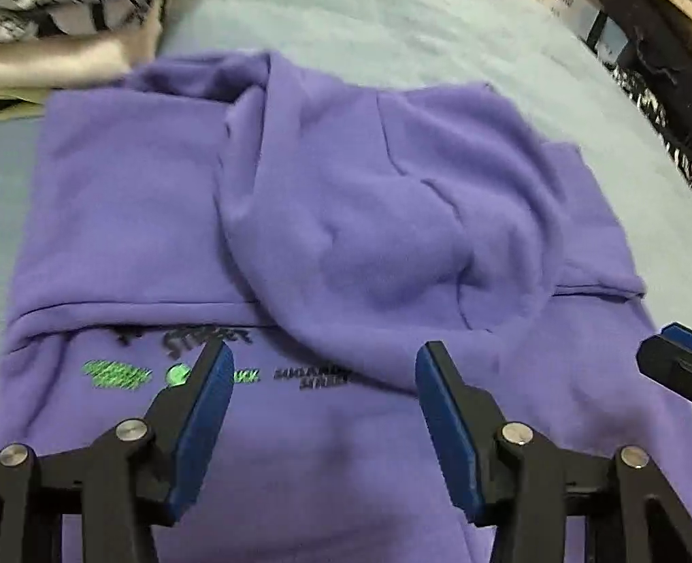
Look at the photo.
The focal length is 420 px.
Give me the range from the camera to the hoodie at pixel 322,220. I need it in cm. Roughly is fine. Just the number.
22
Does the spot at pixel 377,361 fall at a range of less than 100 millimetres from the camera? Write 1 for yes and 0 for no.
0
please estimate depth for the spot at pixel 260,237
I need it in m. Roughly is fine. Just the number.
0.19
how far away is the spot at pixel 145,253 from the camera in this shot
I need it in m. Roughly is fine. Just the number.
0.22
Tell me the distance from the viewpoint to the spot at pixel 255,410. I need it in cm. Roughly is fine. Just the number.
19
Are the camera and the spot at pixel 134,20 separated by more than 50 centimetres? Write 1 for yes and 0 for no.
0
